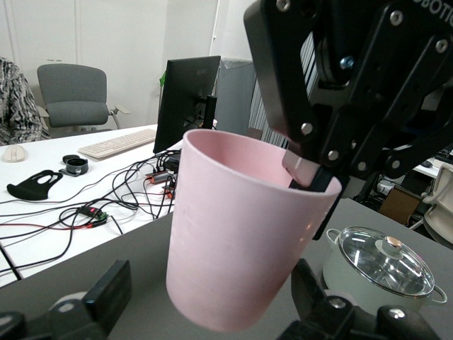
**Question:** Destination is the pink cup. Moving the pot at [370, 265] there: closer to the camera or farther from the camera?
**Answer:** Closer

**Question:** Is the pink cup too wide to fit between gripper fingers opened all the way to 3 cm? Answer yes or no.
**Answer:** Yes

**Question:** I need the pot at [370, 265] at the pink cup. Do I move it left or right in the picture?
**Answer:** Left

